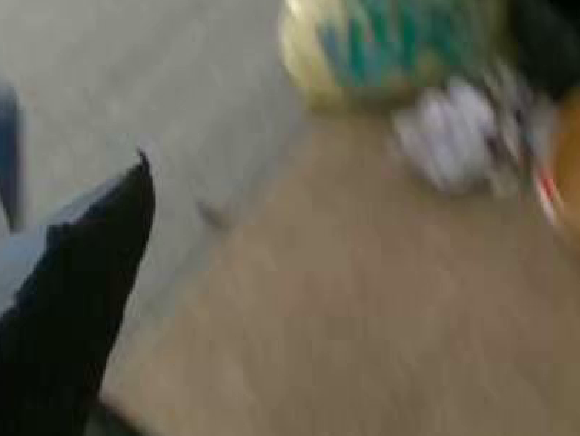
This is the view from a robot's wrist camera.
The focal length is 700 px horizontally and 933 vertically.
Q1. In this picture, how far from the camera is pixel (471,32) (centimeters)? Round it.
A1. 81 centimeters.

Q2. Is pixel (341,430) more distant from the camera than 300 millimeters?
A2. Yes.

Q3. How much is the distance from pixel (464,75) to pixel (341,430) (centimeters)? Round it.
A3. 38 centimeters.

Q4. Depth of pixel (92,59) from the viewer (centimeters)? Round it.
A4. 114 centimeters.

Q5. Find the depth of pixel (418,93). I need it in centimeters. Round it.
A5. 86 centimeters.

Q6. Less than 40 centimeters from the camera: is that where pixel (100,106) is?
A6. No.

